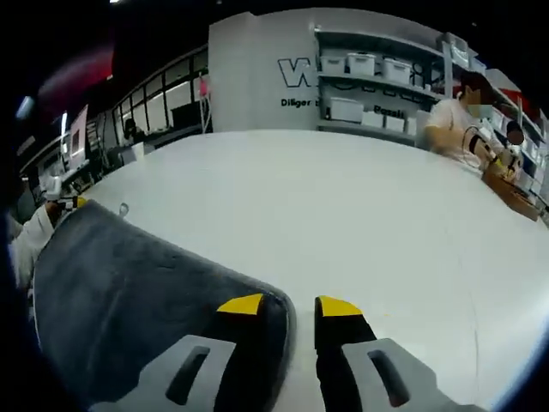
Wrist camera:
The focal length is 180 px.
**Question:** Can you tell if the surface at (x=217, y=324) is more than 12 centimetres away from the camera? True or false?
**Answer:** false

